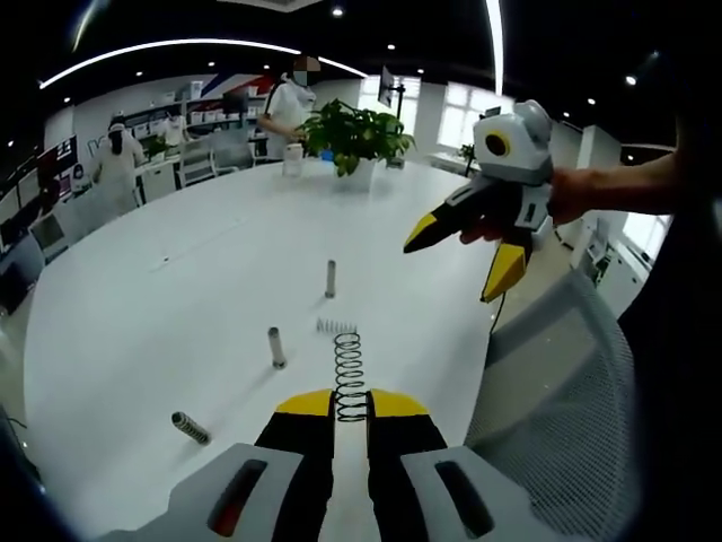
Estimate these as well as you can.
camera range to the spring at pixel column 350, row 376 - 25 centimetres
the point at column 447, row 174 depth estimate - 153 centimetres
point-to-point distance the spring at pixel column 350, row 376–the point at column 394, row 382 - 5 centimetres
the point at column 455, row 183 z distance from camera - 125 centimetres
